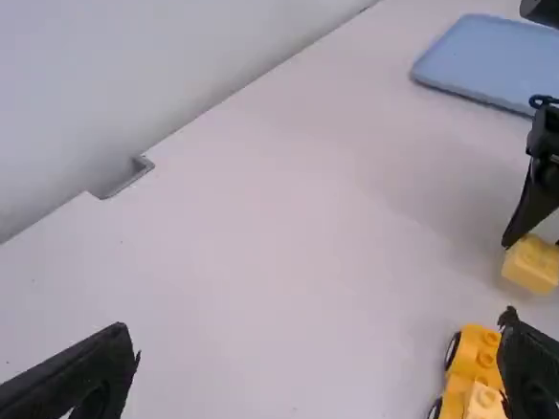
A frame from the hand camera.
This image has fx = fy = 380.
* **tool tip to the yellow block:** 24.0cm.
